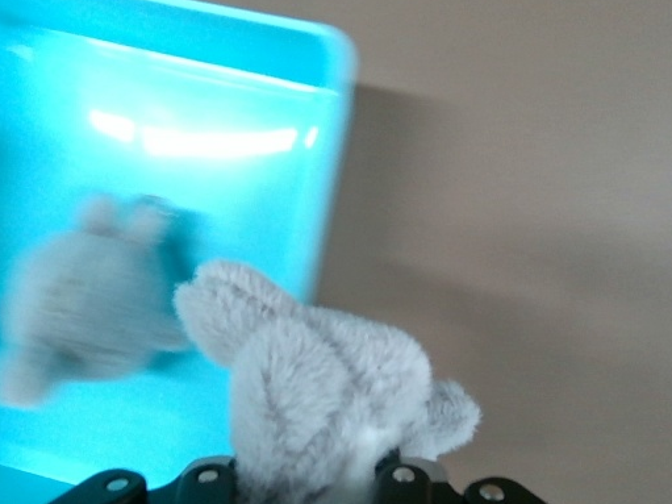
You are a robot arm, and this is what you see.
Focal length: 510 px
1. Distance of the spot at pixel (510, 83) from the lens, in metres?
The depth is 0.290 metres.
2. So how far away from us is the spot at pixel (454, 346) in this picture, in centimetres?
31.6 centimetres.
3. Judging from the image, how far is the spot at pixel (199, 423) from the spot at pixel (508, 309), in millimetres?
Somewhere around 217 millimetres.
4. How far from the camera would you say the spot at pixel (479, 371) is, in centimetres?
31.6 centimetres, roughly.
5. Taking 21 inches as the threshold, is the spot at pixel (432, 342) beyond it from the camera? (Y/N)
N.
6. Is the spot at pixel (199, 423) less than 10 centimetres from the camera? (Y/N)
N.
